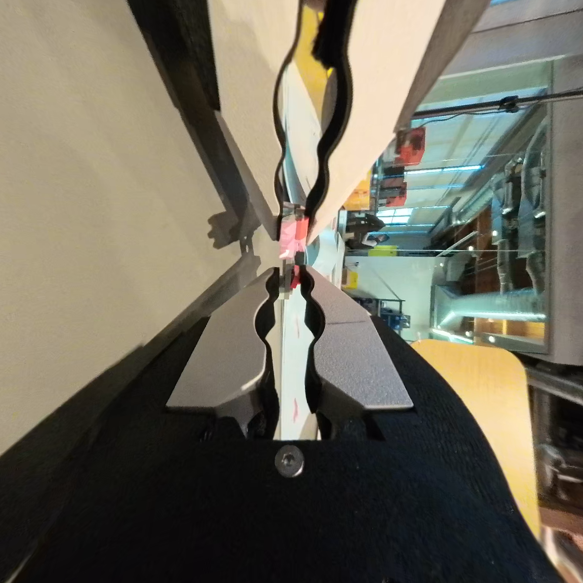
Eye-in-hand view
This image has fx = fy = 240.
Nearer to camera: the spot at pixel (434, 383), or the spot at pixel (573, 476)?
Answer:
spot at pixel (434, 383)
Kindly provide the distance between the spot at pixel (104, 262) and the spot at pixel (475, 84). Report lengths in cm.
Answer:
404.3
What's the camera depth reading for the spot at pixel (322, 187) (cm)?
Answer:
10.6
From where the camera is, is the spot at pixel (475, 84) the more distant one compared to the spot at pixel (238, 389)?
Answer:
Yes
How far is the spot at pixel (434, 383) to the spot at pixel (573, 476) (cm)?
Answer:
393.6
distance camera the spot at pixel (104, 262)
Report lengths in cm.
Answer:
6.9
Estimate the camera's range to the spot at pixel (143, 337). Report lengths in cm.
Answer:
8.3
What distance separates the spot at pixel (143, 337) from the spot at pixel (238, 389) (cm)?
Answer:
4.0
